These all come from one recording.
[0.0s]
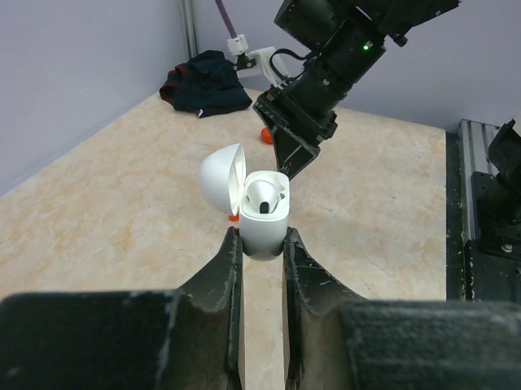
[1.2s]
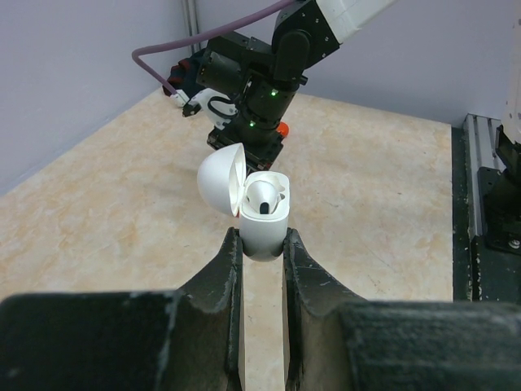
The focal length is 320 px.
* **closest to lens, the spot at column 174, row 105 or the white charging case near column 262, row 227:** The white charging case near column 262, row 227.
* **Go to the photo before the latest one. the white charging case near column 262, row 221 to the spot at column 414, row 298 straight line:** 372 millimetres.
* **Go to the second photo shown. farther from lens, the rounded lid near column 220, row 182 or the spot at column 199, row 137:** The spot at column 199, row 137.
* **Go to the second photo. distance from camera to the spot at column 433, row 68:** 696 millimetres.
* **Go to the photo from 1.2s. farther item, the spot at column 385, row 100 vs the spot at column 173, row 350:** The spot at column 385, row 100.
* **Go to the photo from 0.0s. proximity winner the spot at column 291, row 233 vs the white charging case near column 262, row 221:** The white charging case near column 262, row 221.
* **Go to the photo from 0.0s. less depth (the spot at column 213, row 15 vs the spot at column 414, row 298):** The spot at column 414, row 298.
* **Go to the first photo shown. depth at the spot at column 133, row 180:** 567 millimetres.
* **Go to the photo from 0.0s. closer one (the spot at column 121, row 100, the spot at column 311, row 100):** The spot at column 311, row 100.
